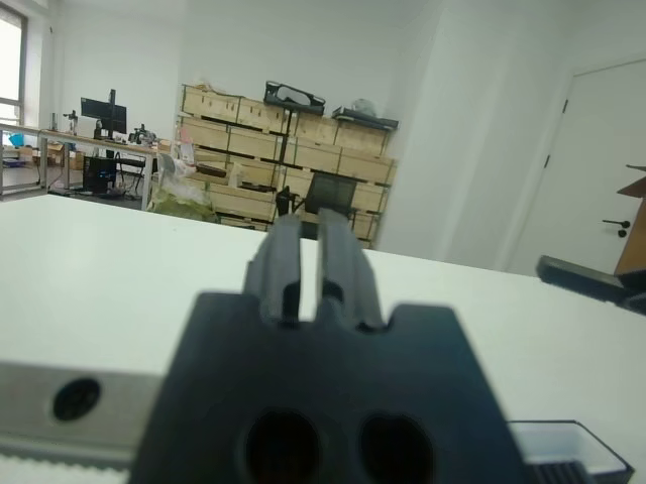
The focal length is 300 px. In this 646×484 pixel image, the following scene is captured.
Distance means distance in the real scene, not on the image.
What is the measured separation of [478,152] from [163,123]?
11.387ft

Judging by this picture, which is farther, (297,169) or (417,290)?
(297,169)

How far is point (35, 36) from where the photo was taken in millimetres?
3299

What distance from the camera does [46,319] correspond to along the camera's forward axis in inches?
9.97

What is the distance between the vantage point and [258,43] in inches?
124.14

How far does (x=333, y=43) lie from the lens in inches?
124.57

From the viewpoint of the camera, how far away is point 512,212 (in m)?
2.933

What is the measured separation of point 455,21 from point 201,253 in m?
3.238

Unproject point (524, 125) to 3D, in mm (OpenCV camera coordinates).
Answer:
(2017, -1109, 2755)

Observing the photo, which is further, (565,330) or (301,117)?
(301,117)

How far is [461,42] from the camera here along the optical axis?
2627 millimetres

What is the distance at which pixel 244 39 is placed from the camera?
3144mm

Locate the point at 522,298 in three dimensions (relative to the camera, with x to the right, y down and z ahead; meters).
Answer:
(0.429, 0.110, 0.593)

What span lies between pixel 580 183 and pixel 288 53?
2.956 m

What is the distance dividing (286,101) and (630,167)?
2.788 meters

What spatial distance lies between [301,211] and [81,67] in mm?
3148

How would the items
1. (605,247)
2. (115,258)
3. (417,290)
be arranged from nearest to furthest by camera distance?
(115,258) < (417,290) < (605,247)

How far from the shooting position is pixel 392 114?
3160 millimetres

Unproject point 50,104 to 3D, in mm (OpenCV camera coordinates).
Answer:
(-3096, -1685, 3505)

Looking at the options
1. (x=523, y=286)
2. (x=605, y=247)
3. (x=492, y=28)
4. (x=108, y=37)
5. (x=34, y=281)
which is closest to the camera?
(x=34, y=281)

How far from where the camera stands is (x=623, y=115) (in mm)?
2025

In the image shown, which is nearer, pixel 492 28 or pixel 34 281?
pixel 34 281

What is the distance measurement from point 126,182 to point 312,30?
9.156 feet
